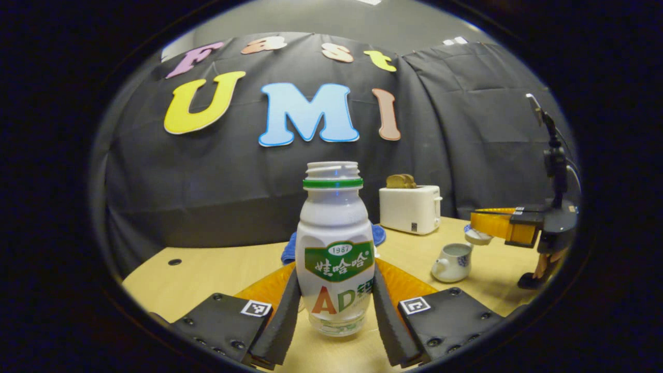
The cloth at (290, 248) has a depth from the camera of 45 cm.
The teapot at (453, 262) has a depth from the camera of 21 cm.
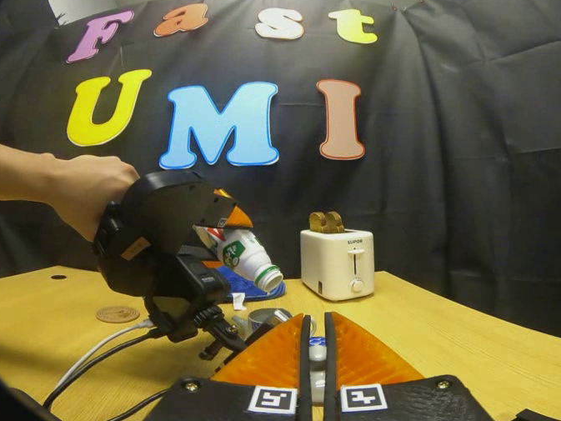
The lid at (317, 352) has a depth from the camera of 10 cm.
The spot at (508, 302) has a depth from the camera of 42 cm.
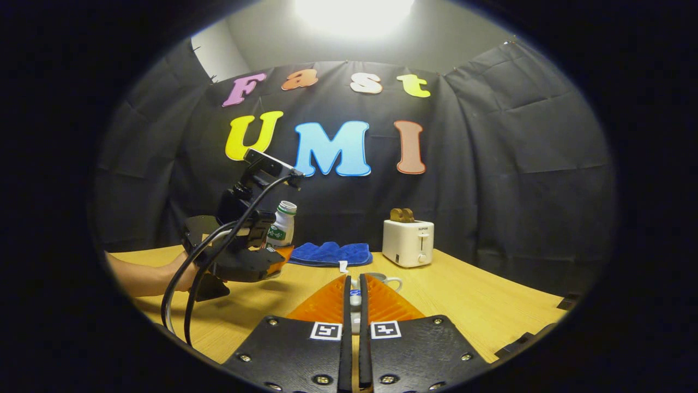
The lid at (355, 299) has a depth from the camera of 10 cm.
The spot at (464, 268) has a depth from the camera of 41 cm.
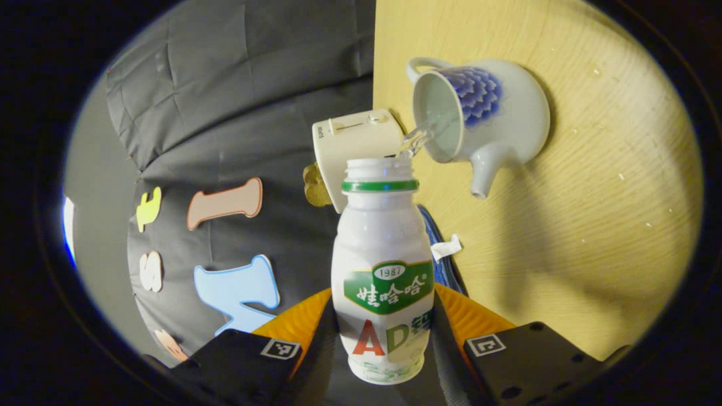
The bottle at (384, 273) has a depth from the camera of 9 cm.
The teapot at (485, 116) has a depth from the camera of 9 cm.
